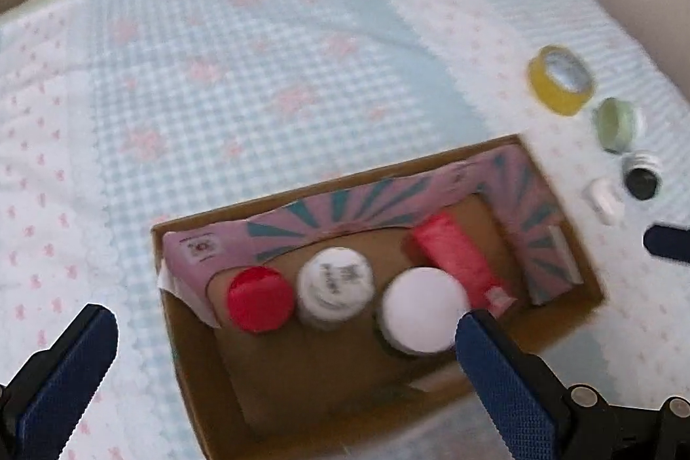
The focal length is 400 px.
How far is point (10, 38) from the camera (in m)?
0.51
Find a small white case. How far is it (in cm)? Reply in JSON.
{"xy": [606, 198], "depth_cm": 36.4}
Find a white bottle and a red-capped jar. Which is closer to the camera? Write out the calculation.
White bottle: at (333, 283), depth ≈ 24.7 cm
Red-capped jar: at (260, 298), depth ≈ 29.7 cm
Compare the depths: 24.7 < 29.7
Closer to the camera: white bottle
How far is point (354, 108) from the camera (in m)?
0.42
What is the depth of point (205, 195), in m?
0.38
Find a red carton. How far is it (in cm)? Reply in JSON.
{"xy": [455, 259], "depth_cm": 31.1}
